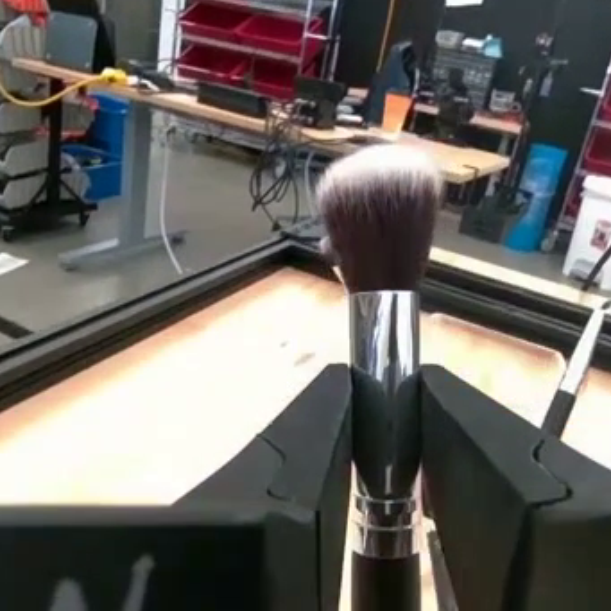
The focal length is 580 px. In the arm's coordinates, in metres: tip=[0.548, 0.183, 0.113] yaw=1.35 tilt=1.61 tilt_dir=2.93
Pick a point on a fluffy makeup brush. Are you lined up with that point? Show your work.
Fluffy makeup brush: at (378, 307)
Spot straight below the gripper: (388, 394)
Error right in the picture ≈ -0.007 m
Error up in the picture ≈ -0.003 m
Picture right, in the arm's axes = (cos(yaw), sin(yaw)) = (cos(1.35), sin(1.35)) = (0.219, 0.976)
Picture up, in the arm's axes = (-sin(yaw), cos(yaw)) = (-0.976, 0.219)
Move = error right × picture right + error up × picture up = -0.007 × (0.219, 0.976) + (-0.003) × (-0.976, 0.219) = (0.001, -0.007) m
Goal = tip + move = (0.548, 0.183) + (0.001, -0.007) = (0.549, 0.176) m
Distance to move = √(0.001² + (-0.007)²) = 0.007 m
Lined up (within 0.02 m)? 0.007 < 0.02, so yes
